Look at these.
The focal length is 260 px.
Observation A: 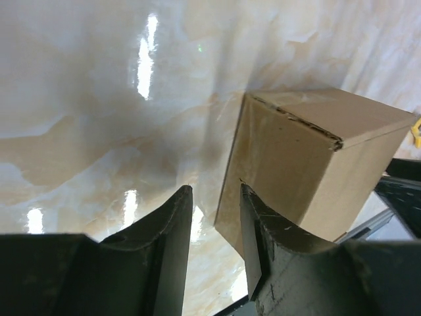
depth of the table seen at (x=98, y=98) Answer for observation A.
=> 4.1 inches
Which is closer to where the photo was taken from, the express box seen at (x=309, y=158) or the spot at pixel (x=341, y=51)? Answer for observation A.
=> The express box seen at (x=309, y=158)
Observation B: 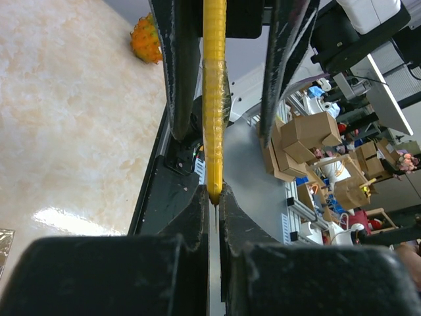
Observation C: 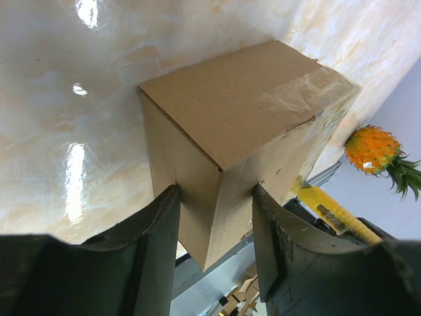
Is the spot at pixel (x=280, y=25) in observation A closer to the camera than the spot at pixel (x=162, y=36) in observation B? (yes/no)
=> No
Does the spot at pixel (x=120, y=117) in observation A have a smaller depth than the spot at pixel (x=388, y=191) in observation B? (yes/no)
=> Yes
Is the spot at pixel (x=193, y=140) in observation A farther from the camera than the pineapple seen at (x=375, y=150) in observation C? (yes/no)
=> No
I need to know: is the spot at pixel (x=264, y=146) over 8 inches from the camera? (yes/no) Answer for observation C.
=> No
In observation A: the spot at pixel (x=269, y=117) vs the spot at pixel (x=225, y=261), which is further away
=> The spot at pixel (x=225, y=261)
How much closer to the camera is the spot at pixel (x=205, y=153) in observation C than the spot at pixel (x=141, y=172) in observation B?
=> 16.1 inches
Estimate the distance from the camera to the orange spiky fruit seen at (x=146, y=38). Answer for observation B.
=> 22.6 inches
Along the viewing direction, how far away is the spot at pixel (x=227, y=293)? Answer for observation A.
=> 11.9 inches
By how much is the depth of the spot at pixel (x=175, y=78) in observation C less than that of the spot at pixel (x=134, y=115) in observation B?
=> 16.7 inches
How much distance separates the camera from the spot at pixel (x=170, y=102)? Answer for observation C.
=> 4.3 inches
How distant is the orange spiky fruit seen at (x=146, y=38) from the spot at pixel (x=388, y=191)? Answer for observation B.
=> 180.0 inches
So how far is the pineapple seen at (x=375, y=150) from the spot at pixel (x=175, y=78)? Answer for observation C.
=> 22.3 inches
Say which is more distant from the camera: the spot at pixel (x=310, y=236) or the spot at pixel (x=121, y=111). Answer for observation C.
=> The spot at pixel (x=121, y=111)
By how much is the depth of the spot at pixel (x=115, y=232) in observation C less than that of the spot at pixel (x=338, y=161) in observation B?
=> 123.1 inches
